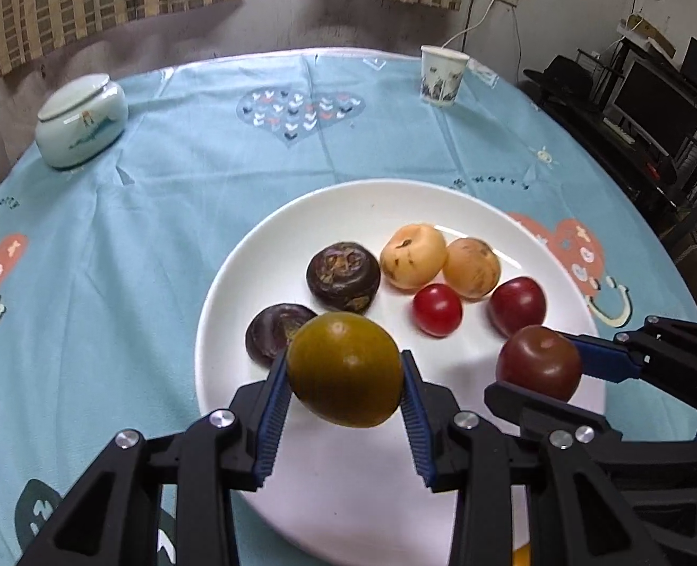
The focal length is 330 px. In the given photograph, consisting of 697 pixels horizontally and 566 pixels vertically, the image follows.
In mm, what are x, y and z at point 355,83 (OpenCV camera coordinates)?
(11, -293, 416)

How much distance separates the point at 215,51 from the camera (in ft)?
2.486

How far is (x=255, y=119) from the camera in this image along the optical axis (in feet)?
1.117

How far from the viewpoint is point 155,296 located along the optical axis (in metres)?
0.198

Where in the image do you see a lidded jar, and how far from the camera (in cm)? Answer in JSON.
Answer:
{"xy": [80, 121], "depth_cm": 23.8}

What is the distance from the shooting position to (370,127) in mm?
349

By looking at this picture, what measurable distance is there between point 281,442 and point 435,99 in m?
0.458

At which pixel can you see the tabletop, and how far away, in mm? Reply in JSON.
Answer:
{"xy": [104, 256], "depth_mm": 209}

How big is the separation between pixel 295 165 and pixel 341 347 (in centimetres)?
24.1

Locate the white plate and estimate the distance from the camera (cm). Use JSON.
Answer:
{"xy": [237, 277], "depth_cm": 18.3}

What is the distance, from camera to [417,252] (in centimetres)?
19.3

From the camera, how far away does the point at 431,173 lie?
30.7 cm

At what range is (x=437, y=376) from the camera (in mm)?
186

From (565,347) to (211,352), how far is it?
0.545 feet

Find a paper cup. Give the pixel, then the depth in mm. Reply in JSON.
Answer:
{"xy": [441, 75], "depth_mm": 373}

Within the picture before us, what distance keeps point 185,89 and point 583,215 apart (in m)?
0.559

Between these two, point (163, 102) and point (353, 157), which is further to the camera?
point (163, 102)

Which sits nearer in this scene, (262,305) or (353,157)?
(262,305)

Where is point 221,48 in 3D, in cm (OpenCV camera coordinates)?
(-38.9, -71.7, 75.5)

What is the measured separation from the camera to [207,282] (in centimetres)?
21.1

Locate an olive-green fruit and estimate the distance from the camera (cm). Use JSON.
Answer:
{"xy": [344, 368], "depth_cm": 9.5}

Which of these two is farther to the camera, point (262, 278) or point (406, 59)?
point (406, 59)
